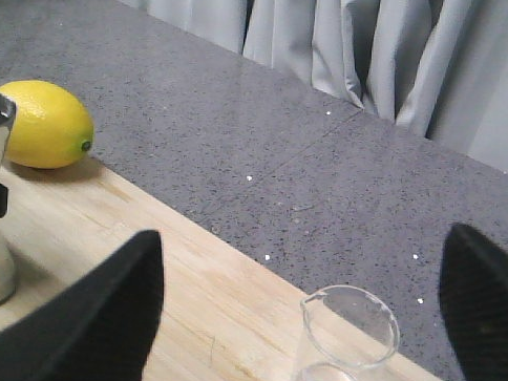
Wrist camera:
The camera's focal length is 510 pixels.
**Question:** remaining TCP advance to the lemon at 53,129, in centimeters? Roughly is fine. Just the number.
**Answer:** 25

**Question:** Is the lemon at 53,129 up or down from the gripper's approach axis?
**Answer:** down

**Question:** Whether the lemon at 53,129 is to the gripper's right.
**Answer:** No

